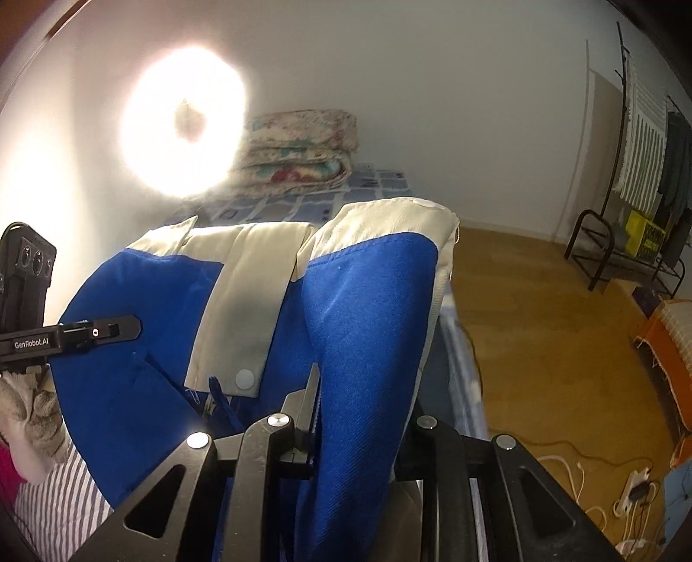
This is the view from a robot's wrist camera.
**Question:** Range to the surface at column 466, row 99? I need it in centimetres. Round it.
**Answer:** Estimated at 96 centimetres.

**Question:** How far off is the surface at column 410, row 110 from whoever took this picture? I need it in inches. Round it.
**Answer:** It's 41 inches away.

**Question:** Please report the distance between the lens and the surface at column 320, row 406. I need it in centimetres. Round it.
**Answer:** The depth is 8 centimetres.

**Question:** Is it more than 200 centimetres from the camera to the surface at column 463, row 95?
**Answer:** no

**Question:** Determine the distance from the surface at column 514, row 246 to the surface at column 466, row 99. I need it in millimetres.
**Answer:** Best guess: 848 millimetres.

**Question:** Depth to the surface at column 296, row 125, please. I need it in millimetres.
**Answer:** I'd estimate 758 millimetres.

